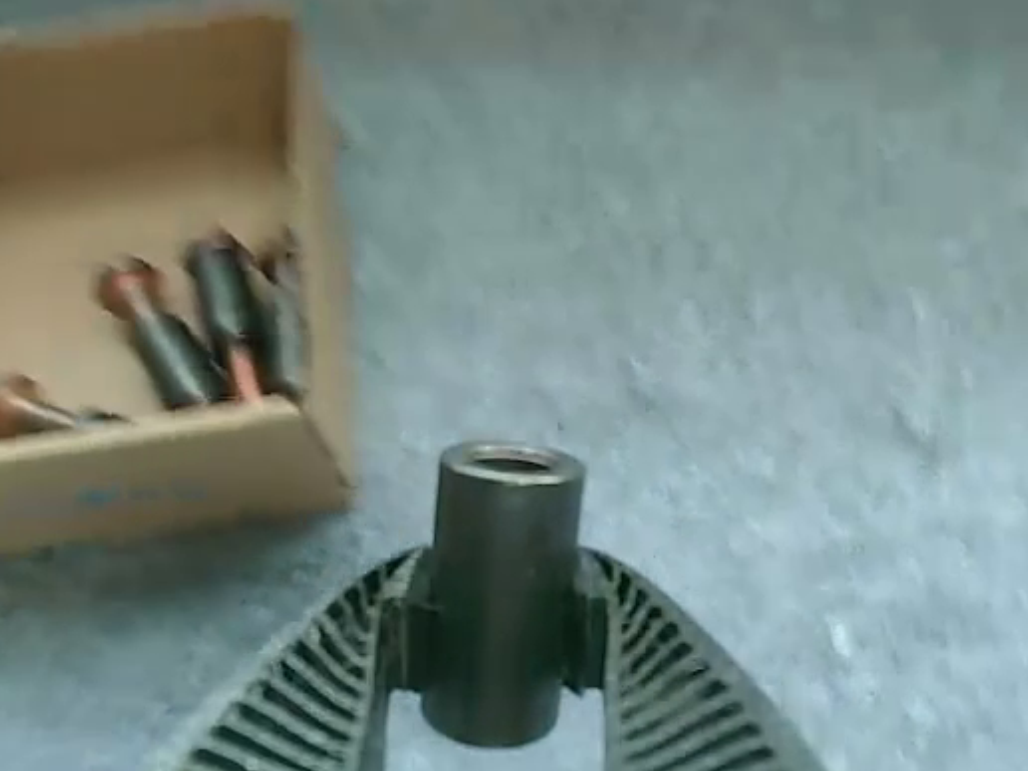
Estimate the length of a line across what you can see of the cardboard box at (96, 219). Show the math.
Real size ~ 15.4 cm
Edge pixels: (75, 24), (131, 535)
Apparent size = sqrt((131 - 75)**2 + (535 - 24)**2) = 514 px
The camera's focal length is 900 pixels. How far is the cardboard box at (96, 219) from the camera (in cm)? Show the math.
Distance from the camera = focal length * real size / apparent size = 900 * 15.4 / 514 = 27.0 cm
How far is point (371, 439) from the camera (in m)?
0.26
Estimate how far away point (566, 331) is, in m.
0.28
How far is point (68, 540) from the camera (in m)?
0.25
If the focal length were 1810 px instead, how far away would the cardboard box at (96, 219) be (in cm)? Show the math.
Distance from the camera = focal length * real size / apparent size = 1810 * 15.4 / 514 = 54.2 cm
